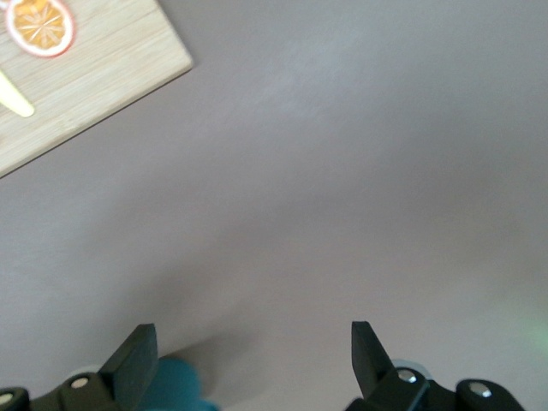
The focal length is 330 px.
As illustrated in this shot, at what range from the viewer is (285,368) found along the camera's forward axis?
414 millimetres

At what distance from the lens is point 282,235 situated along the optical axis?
1.317 ft

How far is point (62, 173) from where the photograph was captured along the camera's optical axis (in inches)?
13.78

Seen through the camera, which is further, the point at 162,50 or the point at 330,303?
the point at 330,303

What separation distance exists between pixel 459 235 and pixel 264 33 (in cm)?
35.7

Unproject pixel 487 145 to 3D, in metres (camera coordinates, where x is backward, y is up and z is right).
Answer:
(-0.439, 0.083, 0.283)

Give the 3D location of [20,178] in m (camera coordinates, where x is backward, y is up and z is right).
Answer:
(-0.343, 0.030, -0.266)

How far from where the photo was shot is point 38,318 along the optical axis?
357 millimetres

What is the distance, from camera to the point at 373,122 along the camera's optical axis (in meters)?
0.409

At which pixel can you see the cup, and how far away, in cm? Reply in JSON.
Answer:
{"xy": [175, 385], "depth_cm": 34.9}

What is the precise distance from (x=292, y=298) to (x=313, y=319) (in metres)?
0.041

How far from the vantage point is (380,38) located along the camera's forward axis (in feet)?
1.321

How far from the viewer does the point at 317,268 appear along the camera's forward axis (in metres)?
0.412

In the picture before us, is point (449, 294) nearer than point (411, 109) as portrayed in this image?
No

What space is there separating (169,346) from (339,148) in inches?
12.19

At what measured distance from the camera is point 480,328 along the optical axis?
45.5 centimetres

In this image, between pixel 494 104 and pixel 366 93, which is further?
pixel 494 104

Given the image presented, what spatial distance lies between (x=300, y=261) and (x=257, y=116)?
181 mm
